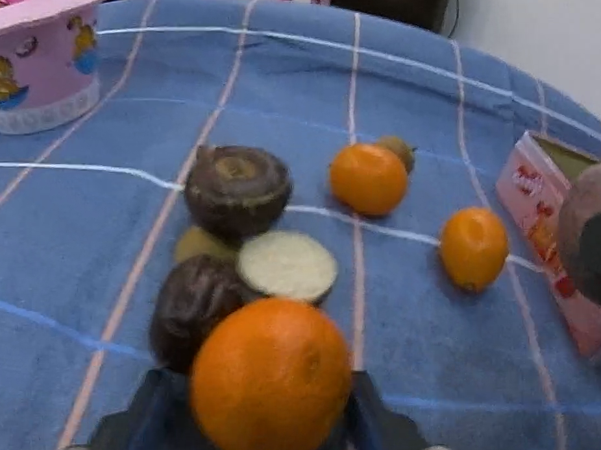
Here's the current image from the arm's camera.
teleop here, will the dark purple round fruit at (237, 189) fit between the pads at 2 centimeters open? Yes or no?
No

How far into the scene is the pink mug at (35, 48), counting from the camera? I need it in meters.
0.180 meters

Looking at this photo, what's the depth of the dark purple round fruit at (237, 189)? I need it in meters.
0.131 meters

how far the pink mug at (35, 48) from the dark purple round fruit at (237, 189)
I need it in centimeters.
17.2 centimeters

